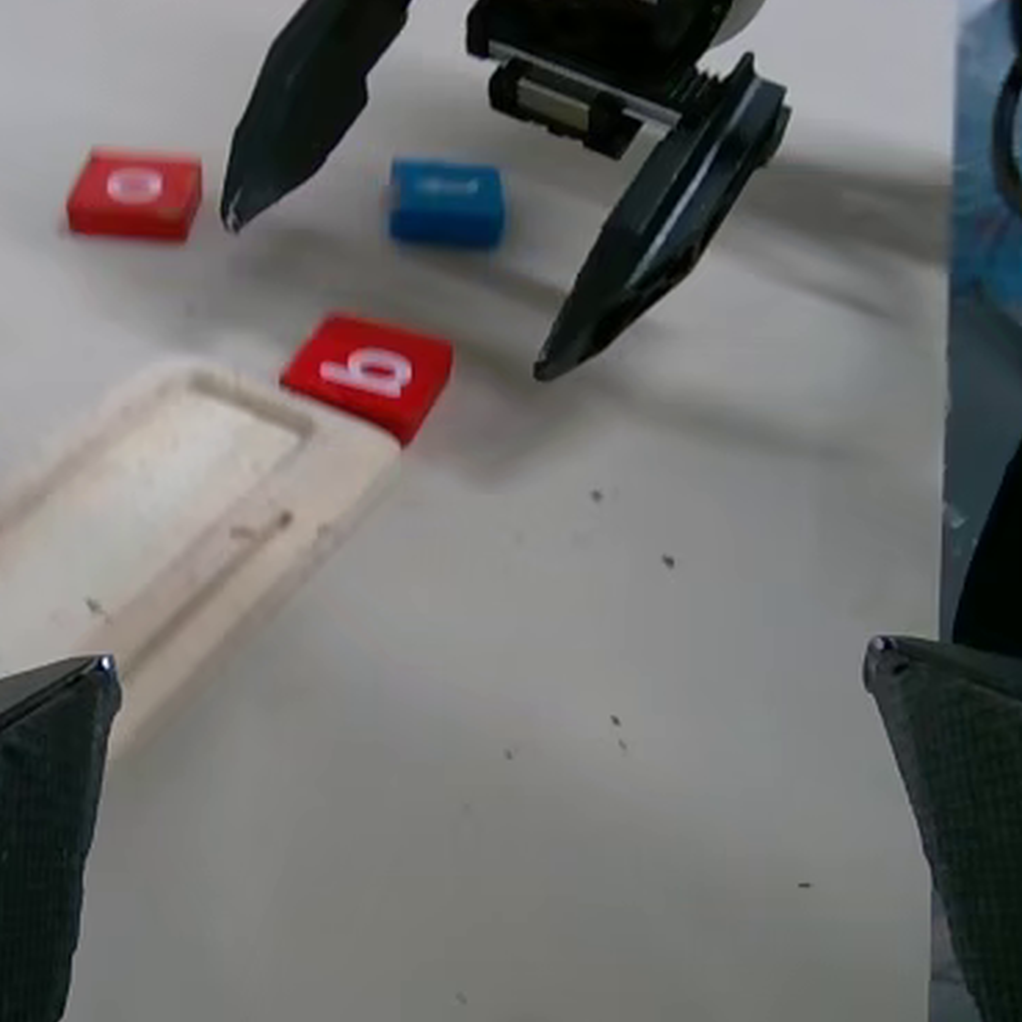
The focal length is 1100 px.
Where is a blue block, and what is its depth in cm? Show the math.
Location: (446, 197)
Opposite edges: (387, 199), (502, 209)
Size in pixels = √((502 − 387)² + (209 − 199)²) = 115 px
True size ≈ 3.1 cm
Depth = focal length × true size ÷ size in pixels = 1100 × 3.1 ÷ 115 = 29.7 cm
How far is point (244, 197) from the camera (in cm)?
25.9
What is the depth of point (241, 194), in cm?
25.8
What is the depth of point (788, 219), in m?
0.322
